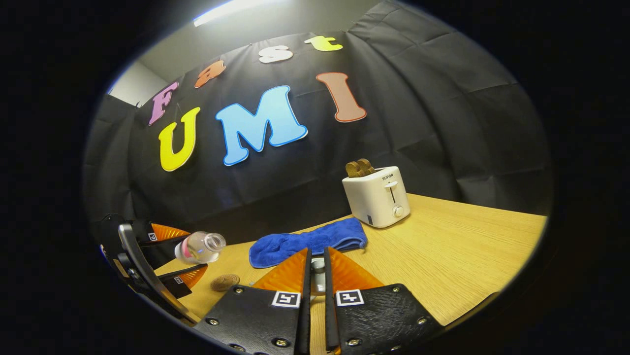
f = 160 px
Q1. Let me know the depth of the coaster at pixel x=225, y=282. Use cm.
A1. That's 25.4 cm.

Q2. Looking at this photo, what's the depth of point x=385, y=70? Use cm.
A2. Somewhere near 57.0 cm.

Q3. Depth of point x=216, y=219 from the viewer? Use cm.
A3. Maybe 56.9 cm.

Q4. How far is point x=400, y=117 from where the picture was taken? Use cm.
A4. 59.3 cm or so.

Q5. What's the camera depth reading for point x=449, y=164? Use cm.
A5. About 45.6 cm from the camera.

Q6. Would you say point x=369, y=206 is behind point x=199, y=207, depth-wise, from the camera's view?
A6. No.

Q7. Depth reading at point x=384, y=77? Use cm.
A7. Close to 58.9 cm.

